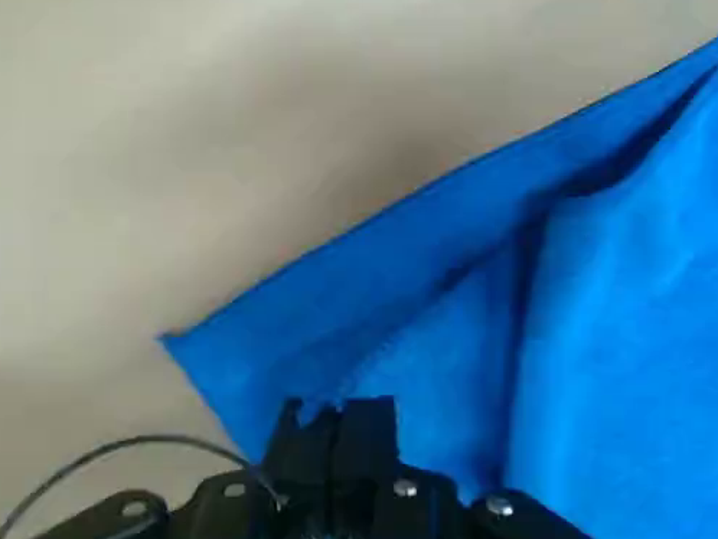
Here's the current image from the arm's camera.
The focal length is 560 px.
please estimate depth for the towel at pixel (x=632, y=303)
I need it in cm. approx. 21.3 cm
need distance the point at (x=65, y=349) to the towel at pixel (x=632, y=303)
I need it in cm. approx. 22.9 cm
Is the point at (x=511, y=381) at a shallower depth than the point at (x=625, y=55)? no
